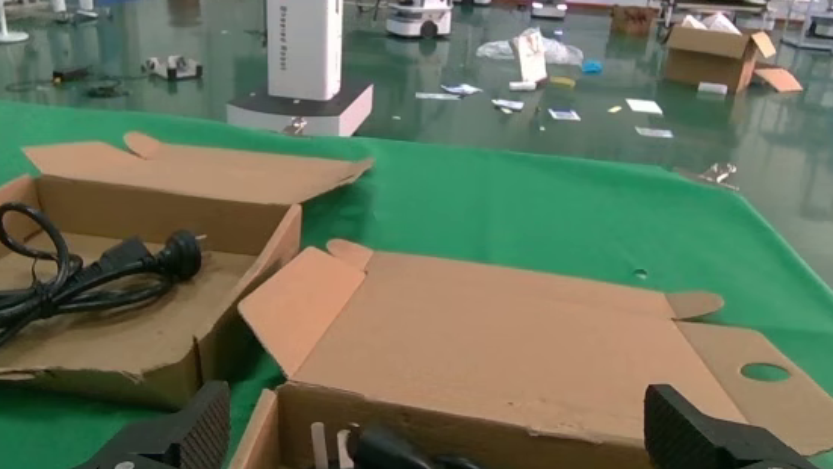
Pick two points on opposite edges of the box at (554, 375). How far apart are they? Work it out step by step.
Physical size ≈ 29.8 cm
Edges: (287, 374), (808, 377)
Apparent size = sqrt((808 - 287)^2 + (377 - 374)^2) = 521 px
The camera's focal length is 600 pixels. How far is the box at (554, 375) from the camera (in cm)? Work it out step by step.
Depth = focal length * physical size / apparent size = 600 * 29.8 / 521 = 34.3 cm
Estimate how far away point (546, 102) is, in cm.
390.9
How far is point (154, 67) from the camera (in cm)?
415.8
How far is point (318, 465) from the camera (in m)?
0.273
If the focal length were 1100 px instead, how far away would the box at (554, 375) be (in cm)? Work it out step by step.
Depth = focal length * physical size / apparent size = 1100 * 29.8 / 521 = 62.9 cm
